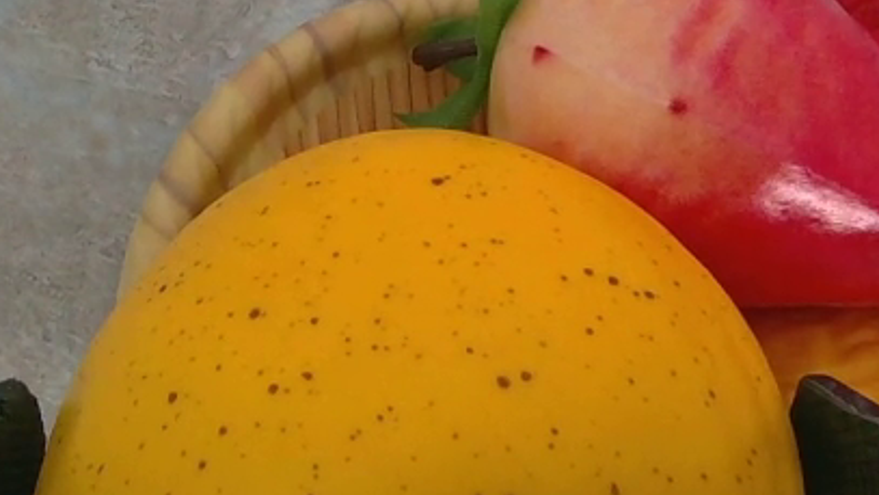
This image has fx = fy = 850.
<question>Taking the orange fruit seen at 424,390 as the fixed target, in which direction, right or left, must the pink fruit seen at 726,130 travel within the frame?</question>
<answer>Left.</answer>
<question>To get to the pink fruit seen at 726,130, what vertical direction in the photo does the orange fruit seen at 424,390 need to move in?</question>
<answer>Up.</answer>
